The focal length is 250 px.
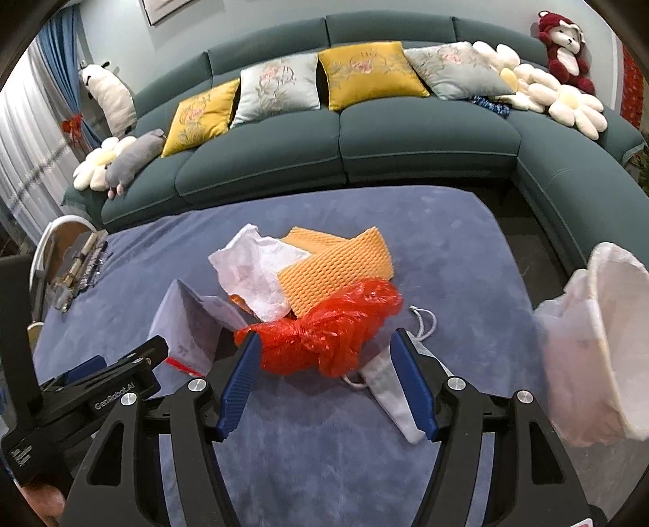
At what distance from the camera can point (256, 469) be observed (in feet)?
0.636

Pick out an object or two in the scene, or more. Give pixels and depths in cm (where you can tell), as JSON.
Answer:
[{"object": "grey pouch", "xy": [390, 389], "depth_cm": 22.1}, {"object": "white-lined bin", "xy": [600, 349]}, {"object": "red plastic bag", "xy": [325, 328], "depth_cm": 19.7}]

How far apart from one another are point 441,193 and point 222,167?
0.798 m

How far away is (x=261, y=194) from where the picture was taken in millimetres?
928

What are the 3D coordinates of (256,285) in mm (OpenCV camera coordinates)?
(-88, 16, 309)

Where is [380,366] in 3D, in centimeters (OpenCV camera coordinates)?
(5.3, 9.3, 23.2)

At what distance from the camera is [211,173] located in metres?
0.861

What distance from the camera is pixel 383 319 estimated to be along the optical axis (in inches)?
8.61

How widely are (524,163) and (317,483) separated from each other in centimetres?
101.7

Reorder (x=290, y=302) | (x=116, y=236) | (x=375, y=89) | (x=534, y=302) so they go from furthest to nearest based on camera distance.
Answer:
(x=375, y=89) > (x=534, y=302) > (x=116, y=236) > (x=290, y=302)

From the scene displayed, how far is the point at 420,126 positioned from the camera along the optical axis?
708 millimetres

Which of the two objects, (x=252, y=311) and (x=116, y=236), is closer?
(x=252, y=311)

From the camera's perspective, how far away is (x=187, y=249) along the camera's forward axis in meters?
0.432

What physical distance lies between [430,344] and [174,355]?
264 mm

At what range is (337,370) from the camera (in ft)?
0.685

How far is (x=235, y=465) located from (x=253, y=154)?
2.987ft

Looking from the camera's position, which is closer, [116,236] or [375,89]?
[116,236]

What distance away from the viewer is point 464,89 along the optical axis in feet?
2.369
